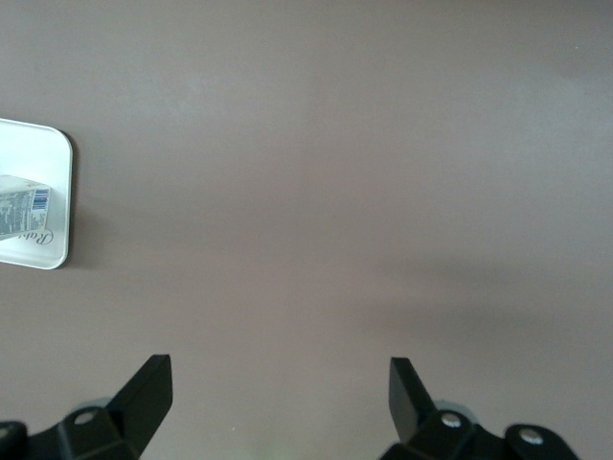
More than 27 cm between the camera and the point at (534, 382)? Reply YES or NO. YES
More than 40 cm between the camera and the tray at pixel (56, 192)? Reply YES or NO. YES
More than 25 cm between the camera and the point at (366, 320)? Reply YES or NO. YES
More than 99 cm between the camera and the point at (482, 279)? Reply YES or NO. NO
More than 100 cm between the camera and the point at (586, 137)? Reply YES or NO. NO
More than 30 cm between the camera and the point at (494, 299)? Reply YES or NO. YES
